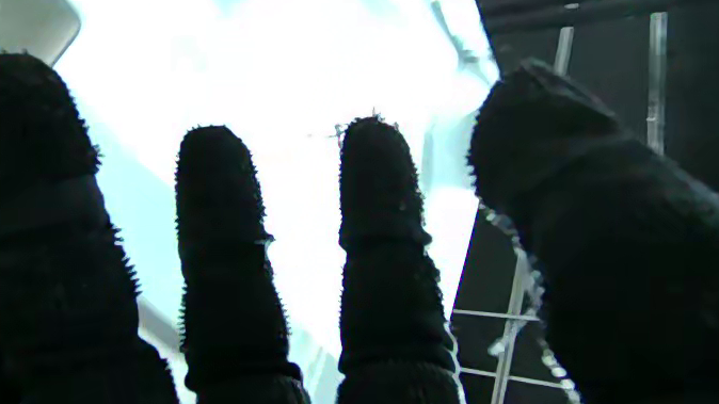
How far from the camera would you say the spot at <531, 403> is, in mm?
Roughly 2523 mm.

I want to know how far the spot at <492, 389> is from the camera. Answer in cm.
Roughly 263.0 cm.

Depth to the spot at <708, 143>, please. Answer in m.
Roughly 2.679 m.

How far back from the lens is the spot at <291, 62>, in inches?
Roughly 30.2 in.

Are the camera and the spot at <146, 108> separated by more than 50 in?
No.

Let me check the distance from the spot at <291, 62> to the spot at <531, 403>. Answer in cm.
Roughly 216.2 cm.

